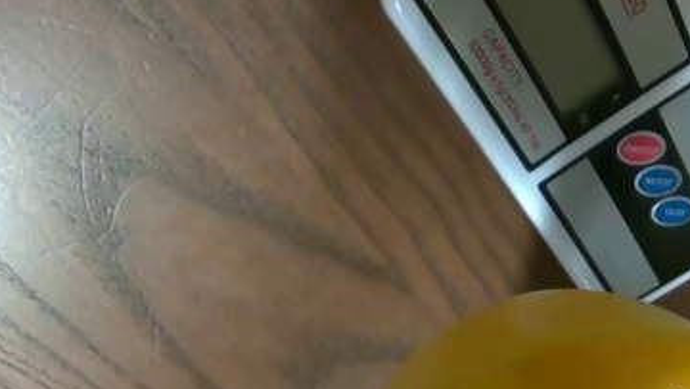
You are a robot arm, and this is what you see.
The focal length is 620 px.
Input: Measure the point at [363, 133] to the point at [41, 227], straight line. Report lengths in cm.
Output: 9.3 centimeters
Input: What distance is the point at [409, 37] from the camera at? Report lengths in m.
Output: 0.161 meters
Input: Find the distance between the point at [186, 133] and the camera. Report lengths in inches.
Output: 6.7 inches
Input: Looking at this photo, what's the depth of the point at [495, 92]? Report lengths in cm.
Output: 17.0 centimeters
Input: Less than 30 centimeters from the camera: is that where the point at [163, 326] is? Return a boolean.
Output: True
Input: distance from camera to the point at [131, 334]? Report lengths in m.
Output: 0.194 meters
